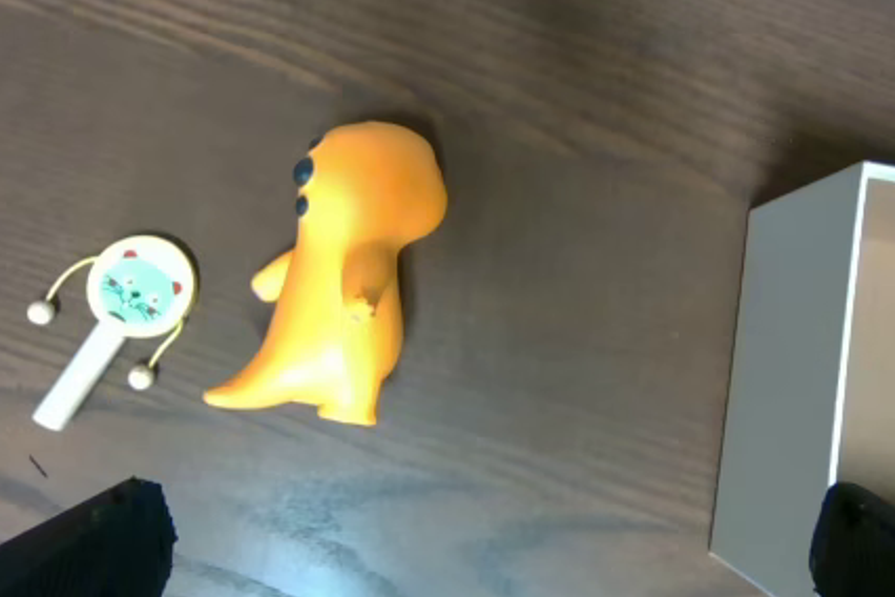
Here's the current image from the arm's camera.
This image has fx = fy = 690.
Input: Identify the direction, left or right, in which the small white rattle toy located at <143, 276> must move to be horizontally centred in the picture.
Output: Right
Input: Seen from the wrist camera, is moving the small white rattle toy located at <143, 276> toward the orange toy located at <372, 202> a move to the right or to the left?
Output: Right
